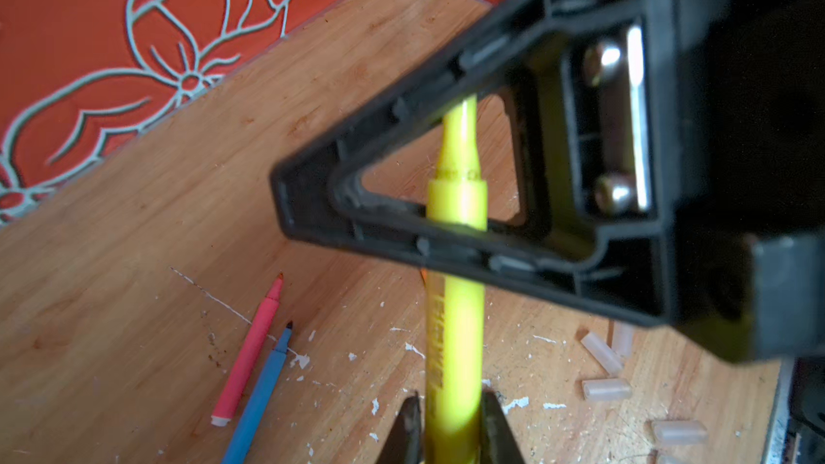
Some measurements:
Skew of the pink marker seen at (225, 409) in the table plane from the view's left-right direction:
77 deg
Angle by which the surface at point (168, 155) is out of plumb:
90 deg
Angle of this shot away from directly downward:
29 deg
